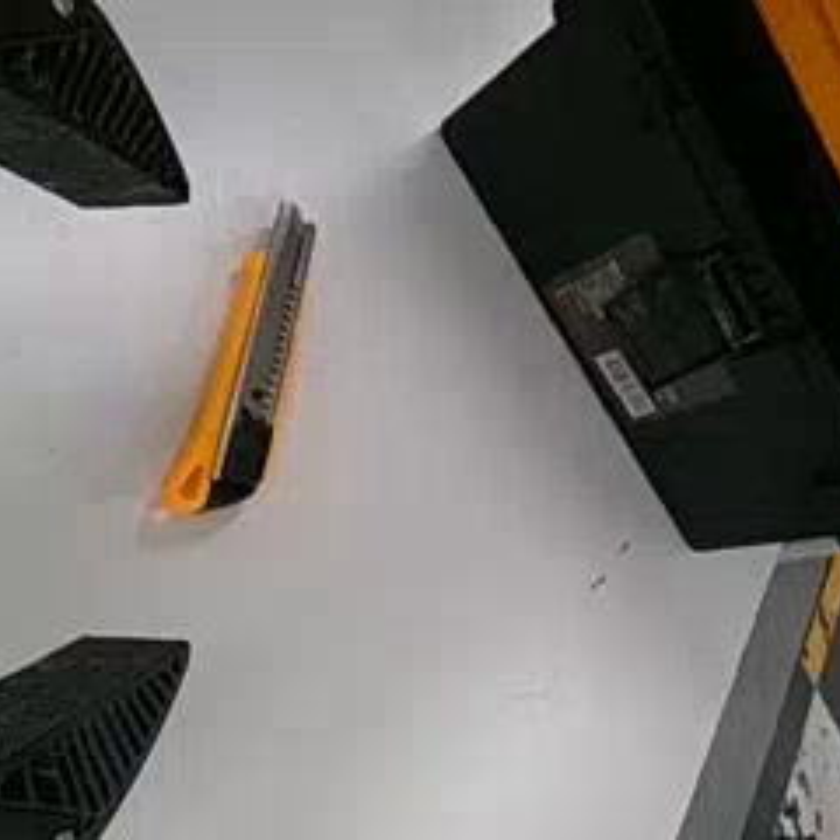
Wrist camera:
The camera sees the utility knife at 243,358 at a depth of 31 cm.
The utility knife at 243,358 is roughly 3 cm across.
